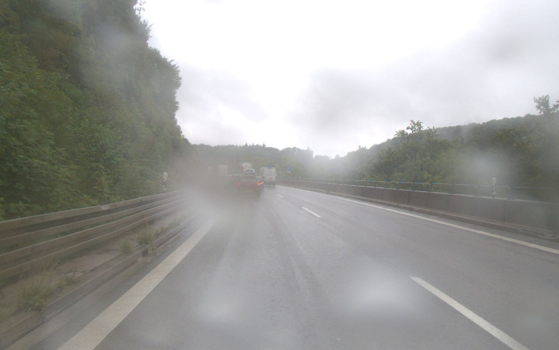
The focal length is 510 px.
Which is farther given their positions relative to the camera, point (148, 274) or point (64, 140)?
point (64, 140)

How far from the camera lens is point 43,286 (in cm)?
543

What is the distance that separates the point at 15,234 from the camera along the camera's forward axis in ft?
20.4

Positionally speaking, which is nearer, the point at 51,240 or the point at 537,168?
the point at 51,240

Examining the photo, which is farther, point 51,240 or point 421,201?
point 421,201

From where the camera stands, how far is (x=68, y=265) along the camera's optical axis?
25.1 feet

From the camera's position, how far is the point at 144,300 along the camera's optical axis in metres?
6.29

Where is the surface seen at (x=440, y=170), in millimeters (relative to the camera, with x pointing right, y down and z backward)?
(12312, -319, -38990)

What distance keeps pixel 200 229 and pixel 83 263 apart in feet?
21.0

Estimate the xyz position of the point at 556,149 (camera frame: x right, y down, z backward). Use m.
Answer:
(17.48, -1.55, -32.01)

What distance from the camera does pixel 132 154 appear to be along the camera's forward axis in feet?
61.2

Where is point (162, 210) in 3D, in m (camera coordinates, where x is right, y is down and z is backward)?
(-3.63, 1.05, -15.85)

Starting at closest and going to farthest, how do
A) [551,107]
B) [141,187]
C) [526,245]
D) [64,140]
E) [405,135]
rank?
[526,245], [64,140], [141,187], [551,107], [405,135]

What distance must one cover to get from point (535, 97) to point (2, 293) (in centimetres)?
3518

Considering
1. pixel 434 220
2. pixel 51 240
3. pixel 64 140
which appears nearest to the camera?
pixel 51 240

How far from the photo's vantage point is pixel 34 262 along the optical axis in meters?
6.52

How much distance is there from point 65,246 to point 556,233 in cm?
1175

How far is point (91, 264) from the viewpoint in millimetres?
7846

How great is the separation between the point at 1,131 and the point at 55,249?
11.4ft

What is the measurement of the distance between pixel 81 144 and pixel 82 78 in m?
9.62

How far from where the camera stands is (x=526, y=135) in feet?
116

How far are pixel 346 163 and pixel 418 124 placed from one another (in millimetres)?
22195

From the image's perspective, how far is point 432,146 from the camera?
50280 millimetres
